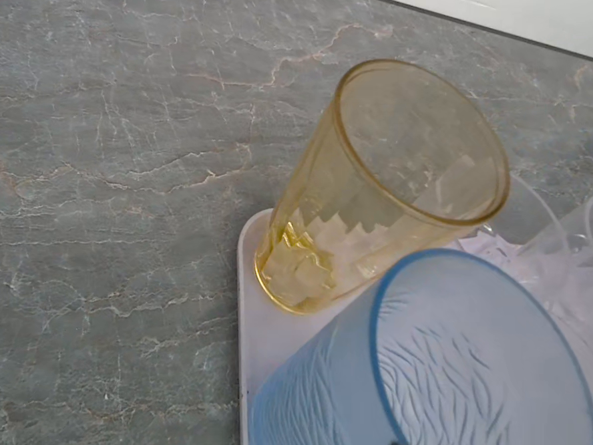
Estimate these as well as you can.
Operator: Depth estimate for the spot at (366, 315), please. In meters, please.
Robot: ~0.150 m
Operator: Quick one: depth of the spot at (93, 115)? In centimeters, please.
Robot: ~30.4 cm
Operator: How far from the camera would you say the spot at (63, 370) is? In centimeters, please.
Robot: ~22.6 cm
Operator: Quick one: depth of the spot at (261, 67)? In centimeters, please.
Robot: ~40.1 cm
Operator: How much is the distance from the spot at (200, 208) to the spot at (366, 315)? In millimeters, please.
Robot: ~185 mm
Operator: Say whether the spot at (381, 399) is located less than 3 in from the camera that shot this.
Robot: nope
